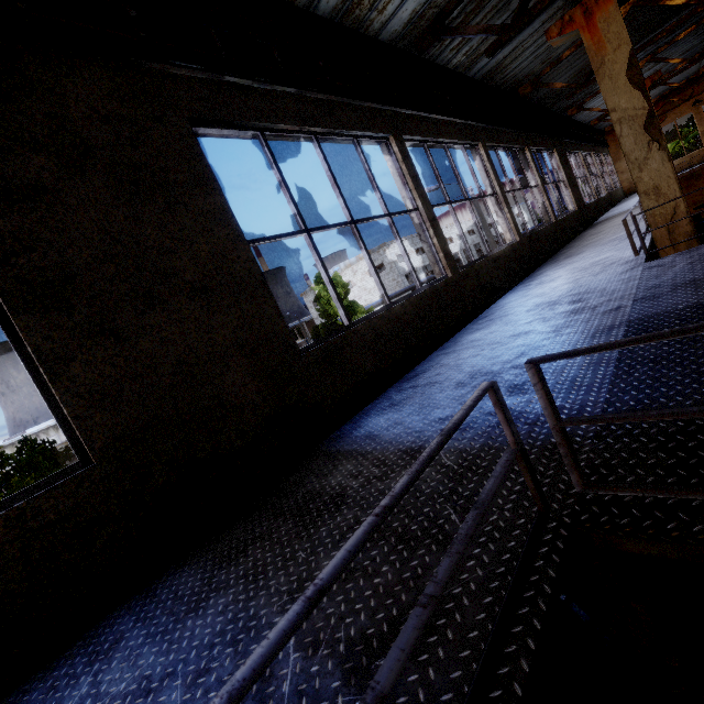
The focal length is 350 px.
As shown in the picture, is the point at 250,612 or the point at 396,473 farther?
the point at 396,473

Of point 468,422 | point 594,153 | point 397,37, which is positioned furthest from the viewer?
point 594,153

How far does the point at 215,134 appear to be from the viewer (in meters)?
3.98

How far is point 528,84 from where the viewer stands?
11.6 metres

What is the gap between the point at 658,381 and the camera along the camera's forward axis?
204cm

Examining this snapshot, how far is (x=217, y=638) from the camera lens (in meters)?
1.65

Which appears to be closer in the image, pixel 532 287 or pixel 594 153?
pixel 532 287

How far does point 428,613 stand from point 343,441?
8.66 feet

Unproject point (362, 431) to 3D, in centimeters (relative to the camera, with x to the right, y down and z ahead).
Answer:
(10, 79, 347)

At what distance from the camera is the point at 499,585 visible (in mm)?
1269

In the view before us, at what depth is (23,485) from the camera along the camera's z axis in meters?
12.7

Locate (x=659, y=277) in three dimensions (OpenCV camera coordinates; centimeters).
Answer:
(341, -82, 390)

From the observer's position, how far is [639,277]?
4.25 metres

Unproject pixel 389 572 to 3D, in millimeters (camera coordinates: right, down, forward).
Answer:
(169, 980, 1563)

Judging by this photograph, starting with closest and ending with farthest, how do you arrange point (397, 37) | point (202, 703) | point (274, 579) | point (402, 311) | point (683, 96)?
point (202, 703) < point (274, 579) < point (402, 311) < point (397, 37) < point (683, 96)

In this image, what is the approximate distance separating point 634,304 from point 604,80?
4.15 meters

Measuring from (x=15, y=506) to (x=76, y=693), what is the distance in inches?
42.9

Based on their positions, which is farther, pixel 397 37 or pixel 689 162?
pixel 689 162

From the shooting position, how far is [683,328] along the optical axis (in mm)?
1010

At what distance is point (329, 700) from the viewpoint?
1.15 meters

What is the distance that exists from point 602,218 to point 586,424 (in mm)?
20359

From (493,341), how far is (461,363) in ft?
2.10

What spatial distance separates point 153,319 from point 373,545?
240cm
